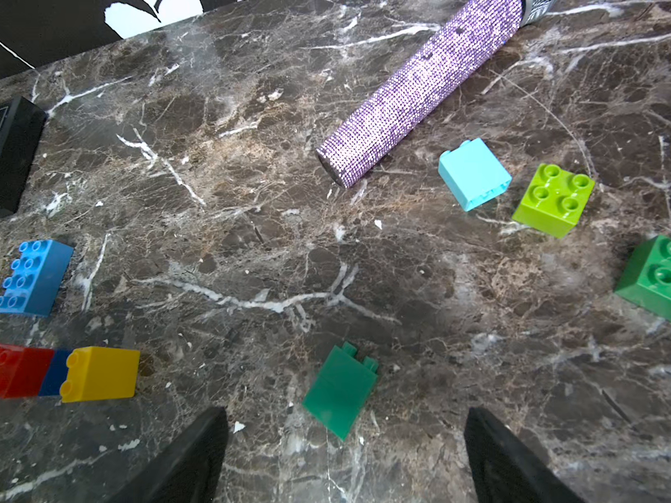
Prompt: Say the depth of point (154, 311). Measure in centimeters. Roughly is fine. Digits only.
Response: 24

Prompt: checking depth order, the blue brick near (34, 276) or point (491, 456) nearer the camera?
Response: point (491, 456)

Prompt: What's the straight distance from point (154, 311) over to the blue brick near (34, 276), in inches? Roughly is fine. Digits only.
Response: 5

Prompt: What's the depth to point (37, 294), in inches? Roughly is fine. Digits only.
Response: 10

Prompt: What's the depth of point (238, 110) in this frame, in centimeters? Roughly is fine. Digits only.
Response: 30

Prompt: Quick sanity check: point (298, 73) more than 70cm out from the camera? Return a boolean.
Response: false

